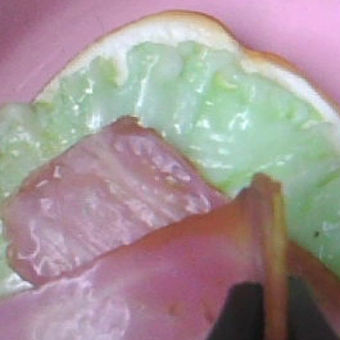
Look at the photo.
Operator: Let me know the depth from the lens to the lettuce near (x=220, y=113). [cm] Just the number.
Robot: 16.8
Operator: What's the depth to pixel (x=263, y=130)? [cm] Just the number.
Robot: 16.5
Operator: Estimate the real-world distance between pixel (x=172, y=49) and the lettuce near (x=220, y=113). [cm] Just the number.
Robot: 2.2
